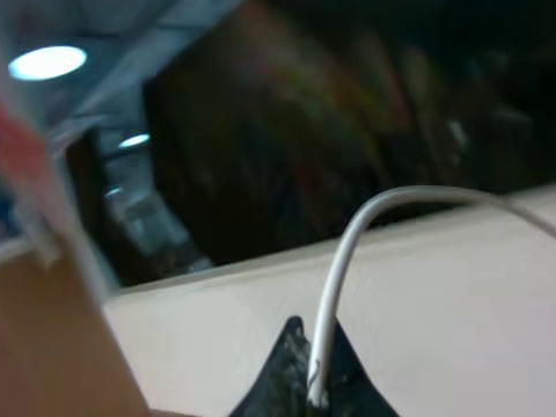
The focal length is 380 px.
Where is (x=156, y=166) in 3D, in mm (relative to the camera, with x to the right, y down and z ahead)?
(-300, -106, 957)

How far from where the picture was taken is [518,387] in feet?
1.663

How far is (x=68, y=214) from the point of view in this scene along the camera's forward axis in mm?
1110

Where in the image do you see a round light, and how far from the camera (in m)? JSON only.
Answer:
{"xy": [46, 61], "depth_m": 1.092}

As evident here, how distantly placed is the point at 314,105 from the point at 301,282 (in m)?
0.348

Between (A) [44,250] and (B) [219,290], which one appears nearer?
(B) [219,290]

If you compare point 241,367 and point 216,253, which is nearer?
point 241,367

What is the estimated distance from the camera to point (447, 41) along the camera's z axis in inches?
23.97

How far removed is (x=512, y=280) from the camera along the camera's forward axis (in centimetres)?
47.4

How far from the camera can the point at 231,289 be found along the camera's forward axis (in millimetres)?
796

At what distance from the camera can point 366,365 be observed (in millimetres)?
647

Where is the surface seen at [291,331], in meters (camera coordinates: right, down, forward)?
(0.003, 0.027, 0.082)

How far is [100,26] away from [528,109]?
0.981m

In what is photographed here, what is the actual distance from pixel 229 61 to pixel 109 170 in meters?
0.475

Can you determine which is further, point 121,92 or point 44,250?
point 44,250

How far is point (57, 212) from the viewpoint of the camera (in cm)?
109.2

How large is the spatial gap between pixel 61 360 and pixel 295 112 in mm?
889

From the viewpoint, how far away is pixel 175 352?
0.985 m
